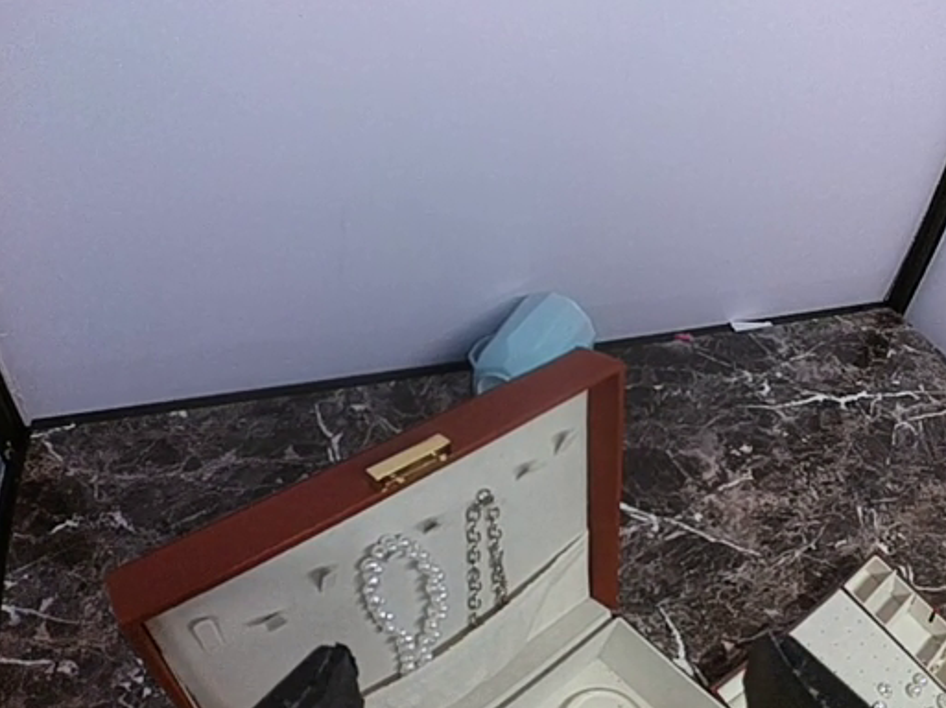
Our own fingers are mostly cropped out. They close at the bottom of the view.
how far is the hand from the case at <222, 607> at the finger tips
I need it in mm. About 154 mm straight-line.
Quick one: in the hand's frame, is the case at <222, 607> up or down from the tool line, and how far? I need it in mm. Shift 74 mm down.
